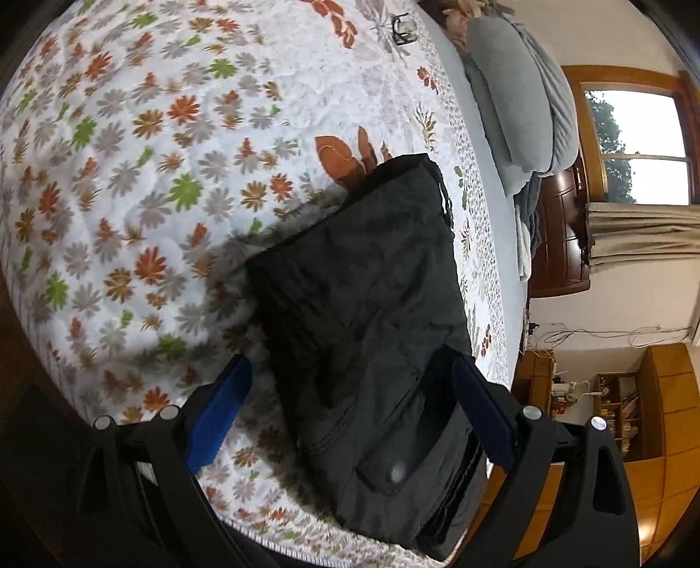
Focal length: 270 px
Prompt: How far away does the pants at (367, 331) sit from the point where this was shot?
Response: 13.4 cm

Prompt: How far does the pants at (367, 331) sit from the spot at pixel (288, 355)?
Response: 5.2 cm

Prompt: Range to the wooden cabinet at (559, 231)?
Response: 148.6 cm

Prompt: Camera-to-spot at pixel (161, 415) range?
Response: 6.1 cm

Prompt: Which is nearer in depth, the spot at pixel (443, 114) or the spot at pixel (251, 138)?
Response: the spot at pixel (251, 138)

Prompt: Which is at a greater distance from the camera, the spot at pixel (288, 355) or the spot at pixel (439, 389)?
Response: the spot at pixel (439, 389)

